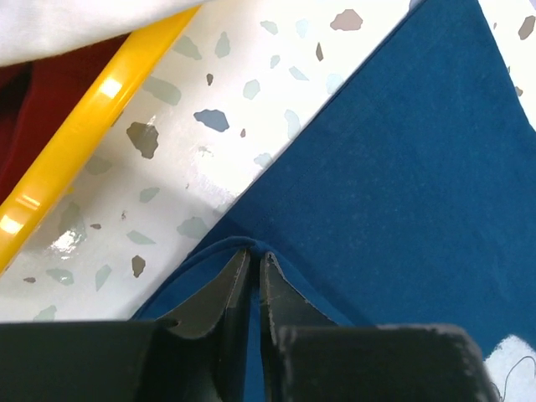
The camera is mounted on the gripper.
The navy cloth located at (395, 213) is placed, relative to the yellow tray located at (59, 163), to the right in this shot.
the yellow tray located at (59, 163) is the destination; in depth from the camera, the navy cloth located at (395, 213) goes closer
